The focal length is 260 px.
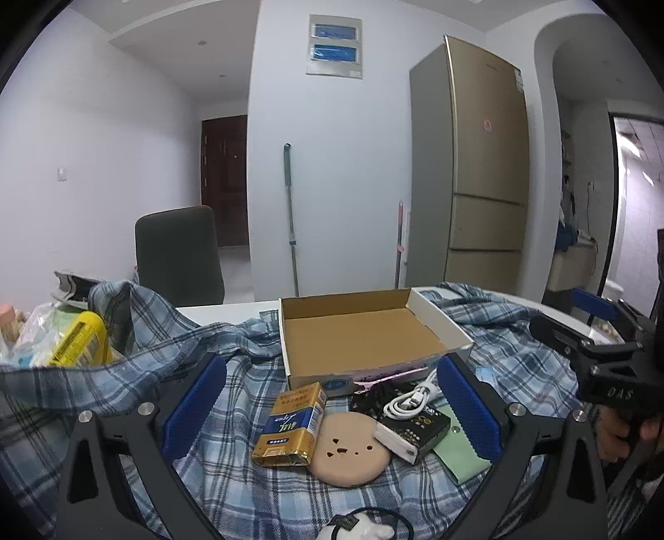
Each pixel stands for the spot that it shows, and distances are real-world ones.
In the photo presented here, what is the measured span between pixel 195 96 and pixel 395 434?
4.298 metres

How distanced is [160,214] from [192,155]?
3166 millimetres

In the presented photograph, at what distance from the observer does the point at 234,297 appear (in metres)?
2.339

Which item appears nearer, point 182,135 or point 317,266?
point 317,266

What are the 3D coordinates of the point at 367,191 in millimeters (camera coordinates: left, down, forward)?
(-204, -511, 1397)

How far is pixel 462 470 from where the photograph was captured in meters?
0.154

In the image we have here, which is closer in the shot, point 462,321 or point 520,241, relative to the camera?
point 462,321

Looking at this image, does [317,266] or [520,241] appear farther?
[317,266]

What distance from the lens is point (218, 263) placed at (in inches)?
43.70

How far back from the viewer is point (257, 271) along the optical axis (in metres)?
1.464

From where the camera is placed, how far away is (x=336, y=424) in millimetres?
213

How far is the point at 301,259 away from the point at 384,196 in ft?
2.019

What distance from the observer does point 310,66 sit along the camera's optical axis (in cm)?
107.9

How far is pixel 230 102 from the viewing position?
120.67 inches

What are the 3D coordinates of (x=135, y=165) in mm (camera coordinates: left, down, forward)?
(1859, -1089, 1701)

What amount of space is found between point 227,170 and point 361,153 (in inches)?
116.67

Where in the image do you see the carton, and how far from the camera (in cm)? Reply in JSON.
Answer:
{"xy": [363, 339], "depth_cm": 37.4}

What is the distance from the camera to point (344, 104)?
1.196m
